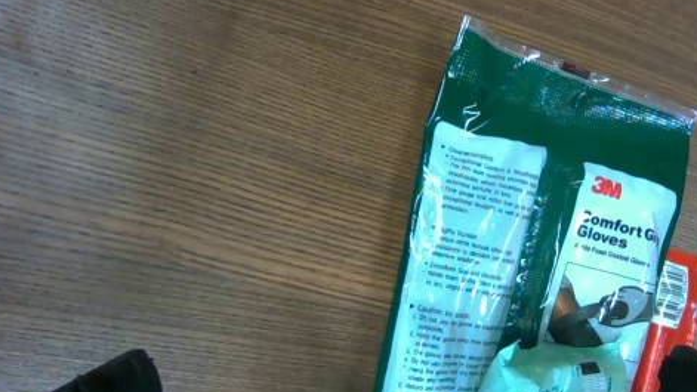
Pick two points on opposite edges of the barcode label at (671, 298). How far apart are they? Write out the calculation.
True size ≈ 3.1 cm
Opposite edges: (666, 326), (678, 265)
Size in pixels = √((678 − 666)² + (326 − 265)²) = 62 px
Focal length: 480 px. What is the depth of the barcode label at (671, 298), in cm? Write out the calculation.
Distance = focal length × true size ÷ size in pixels = 480 × 3.1 ÷ 62 = 24.0 cm
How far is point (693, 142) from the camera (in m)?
0.249
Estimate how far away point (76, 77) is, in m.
0.176
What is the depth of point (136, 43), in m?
0.181
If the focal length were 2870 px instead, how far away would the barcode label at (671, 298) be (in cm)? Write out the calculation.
Distance = focal length × true size ÷ size in pixels = 2870 × 3.1 ÷ 62 = 143.5 cm
